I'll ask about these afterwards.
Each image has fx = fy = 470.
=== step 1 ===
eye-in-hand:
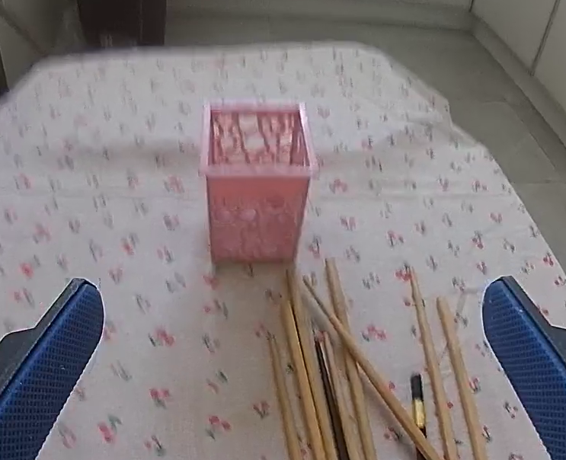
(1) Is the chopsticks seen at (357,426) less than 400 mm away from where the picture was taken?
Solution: yes
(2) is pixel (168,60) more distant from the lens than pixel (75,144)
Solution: yes
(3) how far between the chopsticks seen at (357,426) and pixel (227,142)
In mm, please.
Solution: Close to 228 mm.
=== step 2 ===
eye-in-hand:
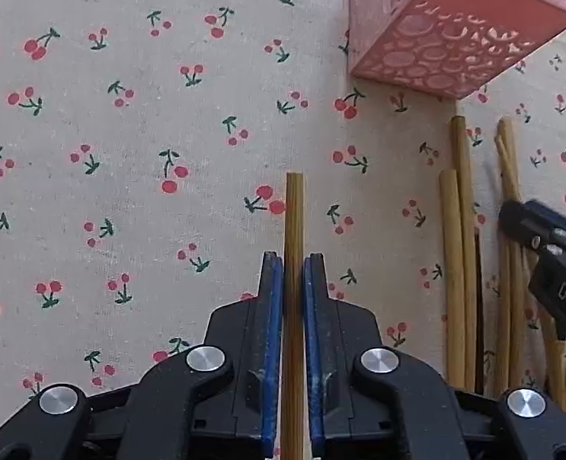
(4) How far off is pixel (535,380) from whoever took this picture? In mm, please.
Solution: 222 mm.
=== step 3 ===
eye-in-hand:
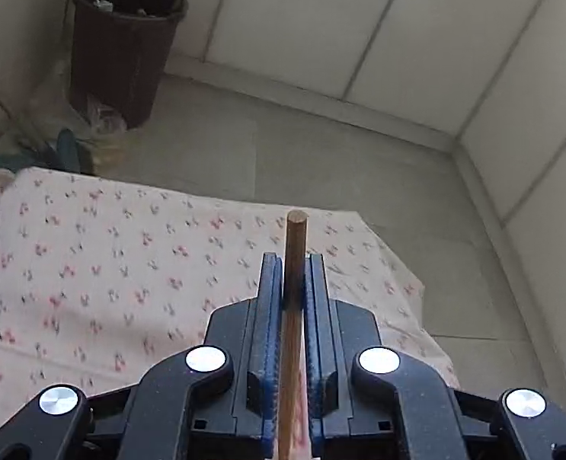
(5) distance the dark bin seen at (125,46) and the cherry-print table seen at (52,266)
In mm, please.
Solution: The distance is about 562 mm.
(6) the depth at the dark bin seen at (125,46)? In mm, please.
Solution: I'd estimate 837 mm.
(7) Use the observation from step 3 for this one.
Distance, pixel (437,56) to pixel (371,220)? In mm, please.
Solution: Approximately 494 mm.
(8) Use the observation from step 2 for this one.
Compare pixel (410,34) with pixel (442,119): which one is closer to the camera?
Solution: Pixel (410,34) is in front.
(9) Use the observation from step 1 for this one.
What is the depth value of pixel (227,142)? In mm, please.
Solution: The camera is 357 mm from pixel (227,142).
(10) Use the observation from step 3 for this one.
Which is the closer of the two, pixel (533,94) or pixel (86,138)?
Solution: Pixel (86,138) is closer.
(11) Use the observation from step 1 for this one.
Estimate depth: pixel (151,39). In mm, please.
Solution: Looks like 1009 mm.
